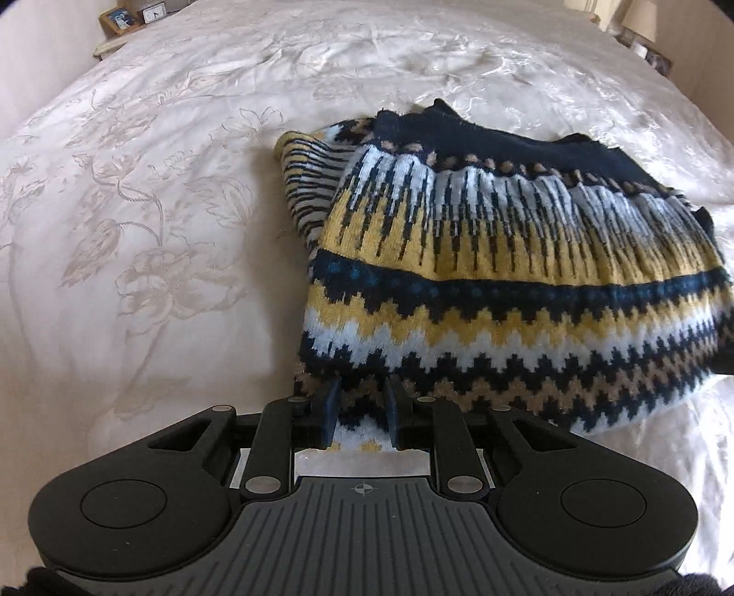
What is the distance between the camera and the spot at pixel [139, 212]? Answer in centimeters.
19.5 centimeters
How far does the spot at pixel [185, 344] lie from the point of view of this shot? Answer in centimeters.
15.4 centimeters
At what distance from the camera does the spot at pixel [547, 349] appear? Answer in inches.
6.2 inches
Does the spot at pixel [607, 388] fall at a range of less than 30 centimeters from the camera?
Yes
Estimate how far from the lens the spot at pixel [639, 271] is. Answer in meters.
0.182 meters
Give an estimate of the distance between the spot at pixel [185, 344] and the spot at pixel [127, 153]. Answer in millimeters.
215 millimeters
